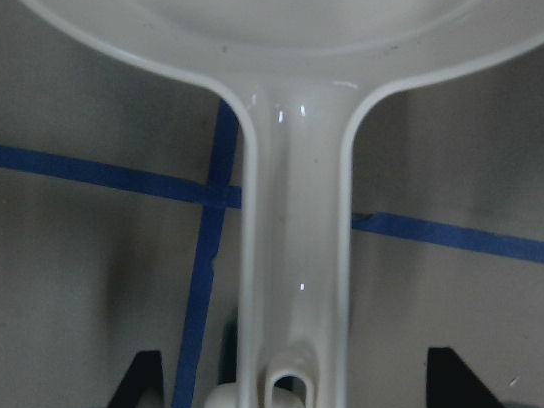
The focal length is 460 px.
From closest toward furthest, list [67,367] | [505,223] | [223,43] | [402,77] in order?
[402,77], [223,43], [505,223], [67,367]

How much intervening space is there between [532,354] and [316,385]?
0.432 feet

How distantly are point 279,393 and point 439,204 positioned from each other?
0.344 feet

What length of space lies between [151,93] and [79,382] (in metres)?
0.15

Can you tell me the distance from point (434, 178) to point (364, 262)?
0.05 meters

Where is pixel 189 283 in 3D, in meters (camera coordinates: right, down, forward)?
(-0.038, 0.037, 0.213)

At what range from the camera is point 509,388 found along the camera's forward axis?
22.8 centimetres

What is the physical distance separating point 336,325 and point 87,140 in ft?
0.42

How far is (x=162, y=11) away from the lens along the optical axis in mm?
182

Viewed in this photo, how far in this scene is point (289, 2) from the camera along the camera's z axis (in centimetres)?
18.0

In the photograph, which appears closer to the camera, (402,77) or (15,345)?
(402,77)

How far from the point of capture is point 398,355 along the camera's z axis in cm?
22.3

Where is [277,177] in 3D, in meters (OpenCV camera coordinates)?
(0.002, -0.009, 0.154)

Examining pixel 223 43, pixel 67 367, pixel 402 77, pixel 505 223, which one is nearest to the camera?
pixel 402 77

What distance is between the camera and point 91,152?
198 mm

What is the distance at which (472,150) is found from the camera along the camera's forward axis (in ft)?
0.65

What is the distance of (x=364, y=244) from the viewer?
0.683ft

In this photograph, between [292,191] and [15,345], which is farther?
[15,345]

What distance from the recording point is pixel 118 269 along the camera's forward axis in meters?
0.21

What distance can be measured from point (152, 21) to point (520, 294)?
0.20 meters

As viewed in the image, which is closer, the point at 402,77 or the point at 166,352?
the point at 402,77

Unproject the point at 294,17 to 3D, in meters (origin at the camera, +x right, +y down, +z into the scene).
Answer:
(0.009, -0.073, 0.182)

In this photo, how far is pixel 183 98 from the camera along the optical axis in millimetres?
192
